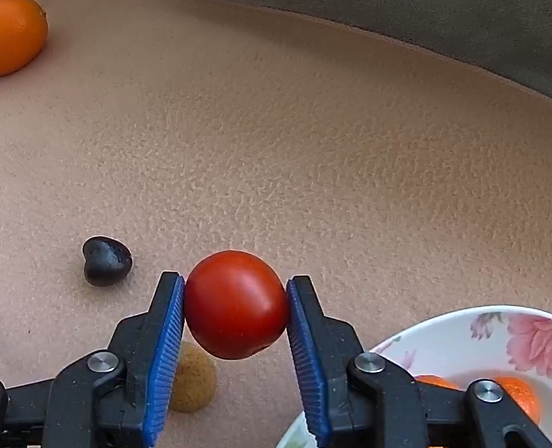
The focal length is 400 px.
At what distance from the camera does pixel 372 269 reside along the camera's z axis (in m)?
0.19

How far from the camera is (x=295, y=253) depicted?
0.19 meters

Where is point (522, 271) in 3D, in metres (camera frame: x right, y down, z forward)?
(0.131, 0.028, 0.185)

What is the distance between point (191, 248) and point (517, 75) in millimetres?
227

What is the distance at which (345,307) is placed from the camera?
0.592 feet

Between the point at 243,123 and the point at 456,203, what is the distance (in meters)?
0.13

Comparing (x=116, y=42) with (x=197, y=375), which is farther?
(x=116, y=42)

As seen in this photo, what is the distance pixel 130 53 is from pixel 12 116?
0.327 feet

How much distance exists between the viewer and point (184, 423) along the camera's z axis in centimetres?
15.4

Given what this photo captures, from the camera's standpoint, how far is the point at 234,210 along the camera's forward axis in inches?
7.97

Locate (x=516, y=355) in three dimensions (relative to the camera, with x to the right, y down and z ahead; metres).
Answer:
(0.105, 0.059, 0.147)

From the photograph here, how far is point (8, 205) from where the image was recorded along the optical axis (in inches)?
8.03

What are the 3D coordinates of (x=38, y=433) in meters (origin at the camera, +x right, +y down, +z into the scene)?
(-0.046, 0.045, 0.064)

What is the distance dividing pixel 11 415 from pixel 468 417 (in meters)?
0.09

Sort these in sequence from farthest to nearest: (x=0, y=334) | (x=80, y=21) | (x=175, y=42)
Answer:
(x=80, y=21) > (x=175, y=42) > (x=0, y=334)

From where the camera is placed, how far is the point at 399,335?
0.14 meters

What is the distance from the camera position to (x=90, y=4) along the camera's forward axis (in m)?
0.29

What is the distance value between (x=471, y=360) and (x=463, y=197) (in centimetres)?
9.2

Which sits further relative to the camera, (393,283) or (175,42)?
(175,42)

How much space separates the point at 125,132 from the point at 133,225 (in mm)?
65

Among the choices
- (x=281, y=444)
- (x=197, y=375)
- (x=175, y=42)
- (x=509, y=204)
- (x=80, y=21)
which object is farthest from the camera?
(x=80, y=21)

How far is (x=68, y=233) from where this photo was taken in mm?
197

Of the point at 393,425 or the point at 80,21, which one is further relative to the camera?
the point at 80,21
